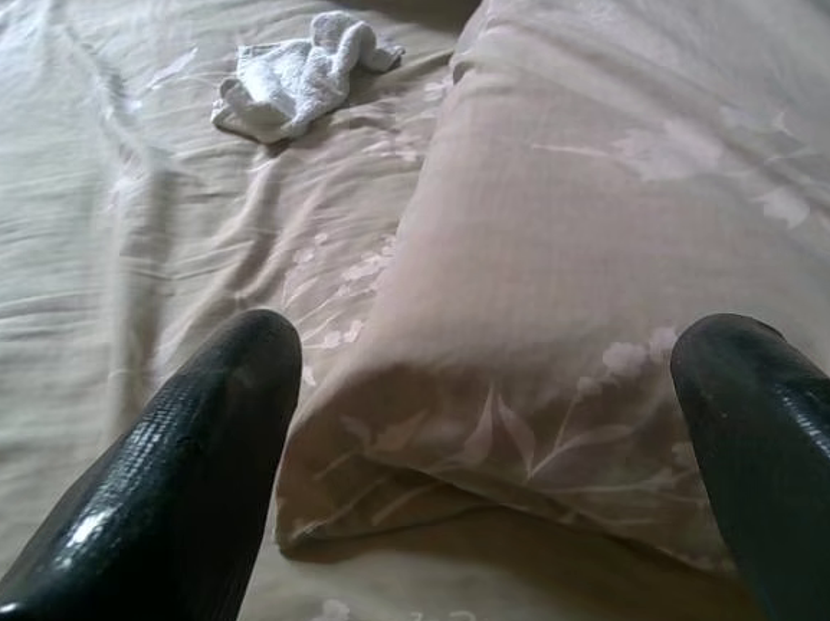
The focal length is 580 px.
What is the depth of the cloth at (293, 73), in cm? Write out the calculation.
True size ~ 17.8 cm
Edge pixels: (222, 127), (364, 21)
Size in the image = sqrt((364 - 222)**2 + (127 - 21)**2) = 177 px
Distance = focal length * true size / size in the image = 580 * 17.8 / 177 = 58.3 cm
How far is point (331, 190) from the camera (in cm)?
50.3
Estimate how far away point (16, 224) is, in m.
0.50
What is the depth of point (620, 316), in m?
0.25
